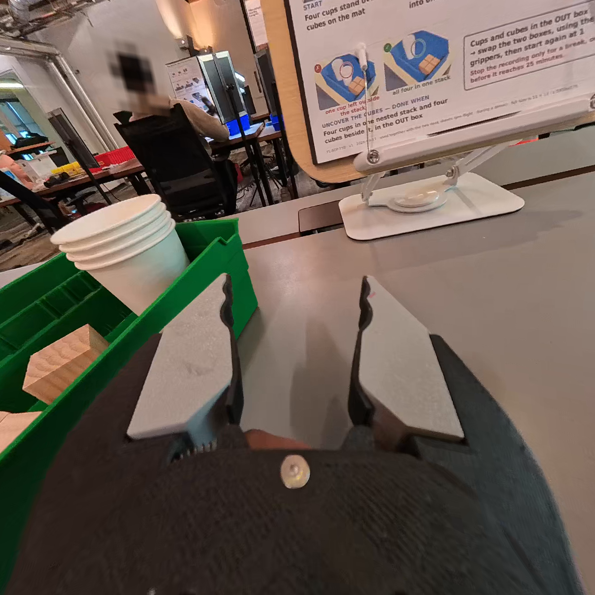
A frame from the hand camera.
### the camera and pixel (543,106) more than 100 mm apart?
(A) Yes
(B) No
(A)

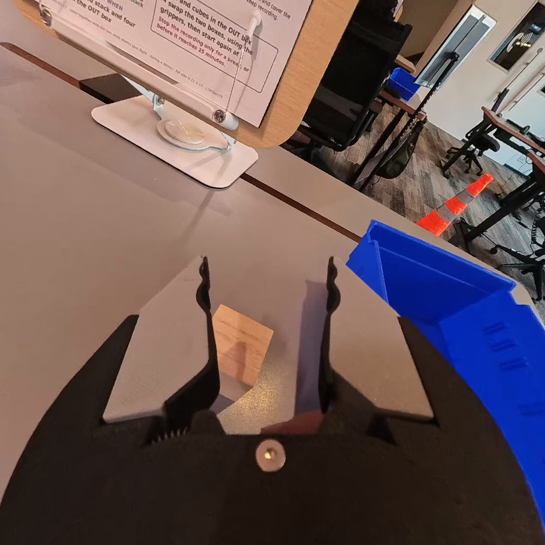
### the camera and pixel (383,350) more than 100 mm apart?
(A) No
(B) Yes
(A)

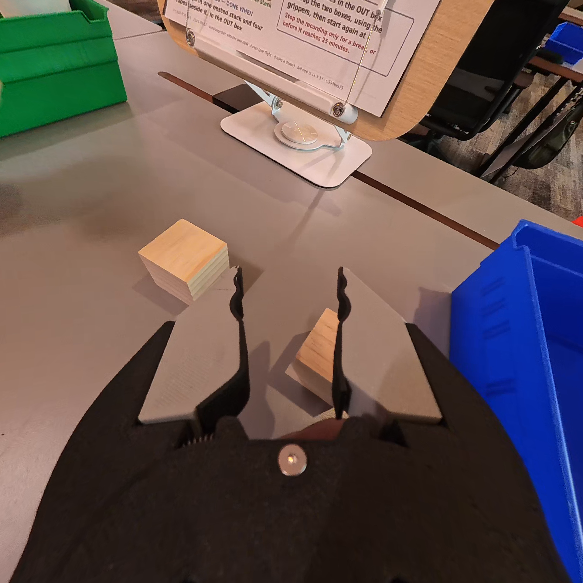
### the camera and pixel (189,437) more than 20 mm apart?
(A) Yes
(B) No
(A)

